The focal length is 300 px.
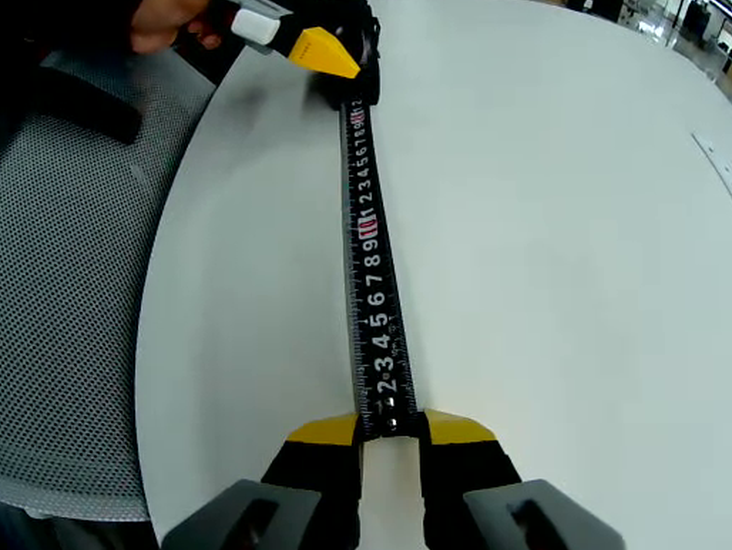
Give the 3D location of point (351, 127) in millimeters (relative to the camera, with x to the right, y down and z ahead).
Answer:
(-11, -102, 191)

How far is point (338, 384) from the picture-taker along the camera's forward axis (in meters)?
0.136

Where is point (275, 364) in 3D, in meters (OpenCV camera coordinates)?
(-0.046, 0.045, 0.144)

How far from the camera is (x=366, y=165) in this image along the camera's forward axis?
17.4 cm

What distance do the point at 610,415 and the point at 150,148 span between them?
405mm

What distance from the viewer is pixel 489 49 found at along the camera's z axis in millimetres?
247

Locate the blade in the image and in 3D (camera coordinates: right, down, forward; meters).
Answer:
(369, 265), at (0.002, -0.004, 0.144)

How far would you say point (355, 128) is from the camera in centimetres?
19.0

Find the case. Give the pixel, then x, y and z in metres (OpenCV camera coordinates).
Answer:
[365,83], at (-0.002, -0.141, 0.191)

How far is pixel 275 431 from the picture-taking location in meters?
0.130

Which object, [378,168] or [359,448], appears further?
[378,168]

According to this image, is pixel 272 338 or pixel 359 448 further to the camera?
pixel 272 338

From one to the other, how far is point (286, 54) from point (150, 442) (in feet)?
0.894

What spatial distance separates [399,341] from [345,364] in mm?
31

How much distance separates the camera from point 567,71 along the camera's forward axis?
0.222 m

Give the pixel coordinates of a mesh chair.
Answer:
(46, 292)

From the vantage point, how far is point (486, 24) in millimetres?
282

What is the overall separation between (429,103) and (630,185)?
17.4 centimetres

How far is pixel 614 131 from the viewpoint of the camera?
180mm

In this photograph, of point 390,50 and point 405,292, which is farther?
point 390,50
